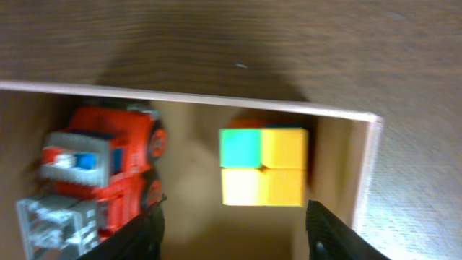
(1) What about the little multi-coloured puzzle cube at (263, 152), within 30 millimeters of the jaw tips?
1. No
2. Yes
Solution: 1.
